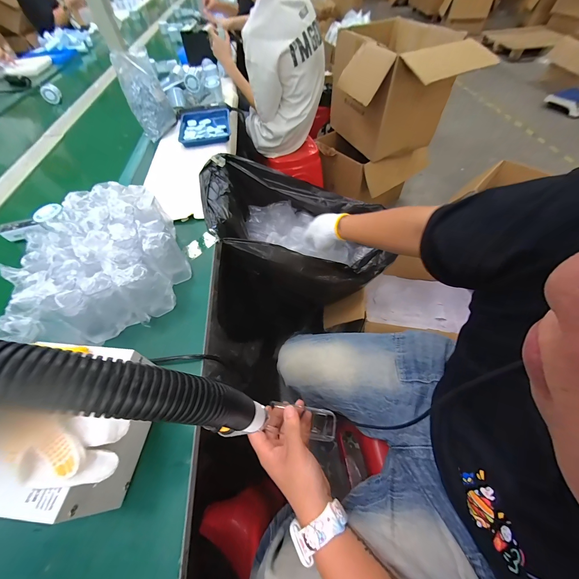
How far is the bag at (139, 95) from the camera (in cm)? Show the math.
Opposite edges: (117, 51), (159, 139)
Physical size ≈ 31.3 cm
Size in the image = √((159 − 117)² + (139 − 51)²) = 98 px
Focal length ≈ 250 px
Distance from the camera = focal length × physical size / size in the image = 250 × 31.3 / 98 = 79.8 cm
